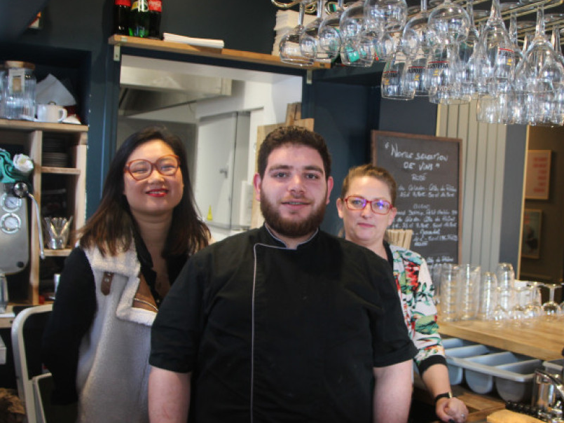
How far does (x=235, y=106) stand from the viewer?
5.69m

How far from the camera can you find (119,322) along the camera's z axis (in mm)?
2106

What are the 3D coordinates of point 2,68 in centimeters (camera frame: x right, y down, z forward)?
(-150, -78, 388)

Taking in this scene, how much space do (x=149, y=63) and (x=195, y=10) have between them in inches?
17.1

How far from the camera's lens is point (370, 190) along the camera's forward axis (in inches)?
96.0

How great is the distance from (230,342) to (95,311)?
57cm

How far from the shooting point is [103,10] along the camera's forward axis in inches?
157

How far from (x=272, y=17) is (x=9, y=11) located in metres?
1.72

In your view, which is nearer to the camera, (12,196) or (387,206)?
(387,206)

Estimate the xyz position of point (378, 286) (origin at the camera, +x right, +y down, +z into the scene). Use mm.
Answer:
(264, 205, 1857)

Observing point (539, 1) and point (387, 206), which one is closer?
point (539, 1)

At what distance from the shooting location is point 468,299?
3.28 metres

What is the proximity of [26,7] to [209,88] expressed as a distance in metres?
2.89

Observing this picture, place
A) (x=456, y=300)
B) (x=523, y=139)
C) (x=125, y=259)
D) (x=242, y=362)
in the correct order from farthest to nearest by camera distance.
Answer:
1. (x=523, y=139)
2. (x=456, y=300)
3. (x=125, y=259)
4. (x=242, y=362)

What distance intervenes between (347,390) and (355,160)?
9.24ft

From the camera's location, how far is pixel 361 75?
3979 mm

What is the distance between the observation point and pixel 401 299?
94.4 inches

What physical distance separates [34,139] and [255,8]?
1530mm

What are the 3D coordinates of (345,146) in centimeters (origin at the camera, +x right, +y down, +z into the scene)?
(41, -42, 440)

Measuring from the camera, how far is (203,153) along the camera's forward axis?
6662 mm

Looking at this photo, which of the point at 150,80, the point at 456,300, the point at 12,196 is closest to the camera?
the point at 456,300

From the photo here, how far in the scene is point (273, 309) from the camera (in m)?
1.75
